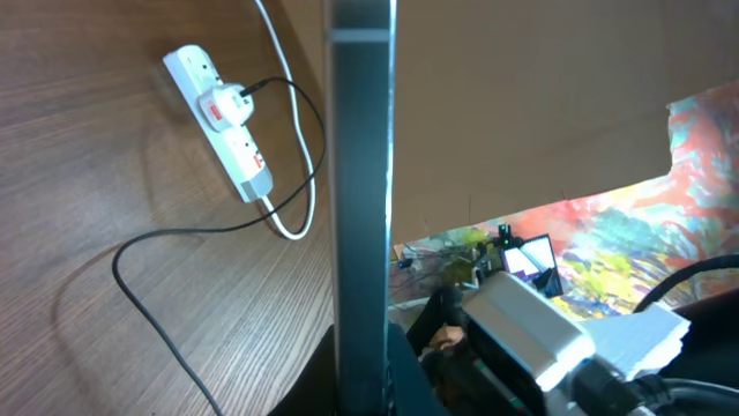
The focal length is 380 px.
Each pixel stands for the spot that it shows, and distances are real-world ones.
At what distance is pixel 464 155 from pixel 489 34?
0.25 m

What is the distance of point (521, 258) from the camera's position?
7.942ft

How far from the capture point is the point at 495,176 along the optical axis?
2.823 feet

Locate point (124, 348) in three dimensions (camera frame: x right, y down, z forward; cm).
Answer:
(-20.9, 11.8, 31.5)

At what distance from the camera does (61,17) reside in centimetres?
33.9

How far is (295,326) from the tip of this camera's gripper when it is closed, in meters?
0.47

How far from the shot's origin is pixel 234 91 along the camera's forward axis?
1.486ft

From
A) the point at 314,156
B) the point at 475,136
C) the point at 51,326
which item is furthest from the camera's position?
the point at 475,136

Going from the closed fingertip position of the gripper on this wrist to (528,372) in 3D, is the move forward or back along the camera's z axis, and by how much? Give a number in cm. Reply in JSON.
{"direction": "forward", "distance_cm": 2.0}

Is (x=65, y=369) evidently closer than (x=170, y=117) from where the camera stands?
Yes

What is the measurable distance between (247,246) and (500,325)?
41.6 cm

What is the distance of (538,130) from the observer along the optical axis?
2.609 feet

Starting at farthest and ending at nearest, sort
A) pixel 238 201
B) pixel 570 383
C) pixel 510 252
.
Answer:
pixel 510 252
pixel 238 201
pixel 570 383

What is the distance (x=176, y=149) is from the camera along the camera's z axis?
0.42 metres

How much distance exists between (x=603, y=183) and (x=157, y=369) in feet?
2.90

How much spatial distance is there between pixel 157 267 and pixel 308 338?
0.27 m

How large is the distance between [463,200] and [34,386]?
0.81 m

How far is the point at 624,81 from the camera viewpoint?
2.382 ft

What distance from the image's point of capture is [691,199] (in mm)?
2200

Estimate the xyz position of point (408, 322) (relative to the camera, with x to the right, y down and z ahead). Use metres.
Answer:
(0.247, 0.742, 2.442)

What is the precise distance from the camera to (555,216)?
242.1cm

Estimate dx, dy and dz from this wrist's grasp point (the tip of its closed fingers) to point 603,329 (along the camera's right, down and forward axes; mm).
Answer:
(78, 6, 27)

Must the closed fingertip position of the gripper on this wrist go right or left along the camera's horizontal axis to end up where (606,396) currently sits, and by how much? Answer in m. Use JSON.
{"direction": "right", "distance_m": 0.072}

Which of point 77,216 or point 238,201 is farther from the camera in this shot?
point 238,201

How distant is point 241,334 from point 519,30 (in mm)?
714

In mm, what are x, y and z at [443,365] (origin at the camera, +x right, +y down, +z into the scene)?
(36, 76, 182)
